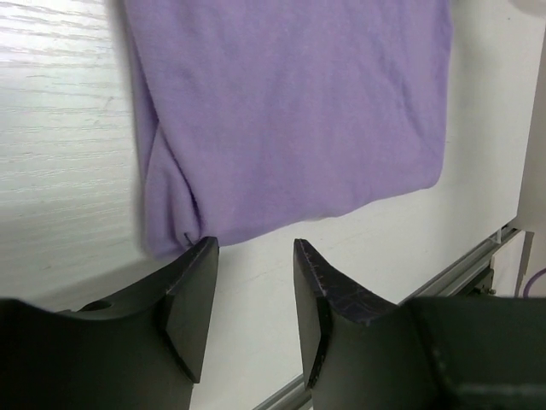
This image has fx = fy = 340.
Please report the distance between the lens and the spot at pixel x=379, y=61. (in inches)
8.7 inches
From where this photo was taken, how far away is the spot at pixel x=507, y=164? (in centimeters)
51.0 centimeters
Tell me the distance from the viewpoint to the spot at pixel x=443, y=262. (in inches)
15.8 inches
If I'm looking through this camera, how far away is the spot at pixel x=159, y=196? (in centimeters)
13.9 centimeters
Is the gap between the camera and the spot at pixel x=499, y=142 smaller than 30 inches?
yes
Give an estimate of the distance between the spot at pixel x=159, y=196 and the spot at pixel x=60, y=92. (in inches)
2.0 inches
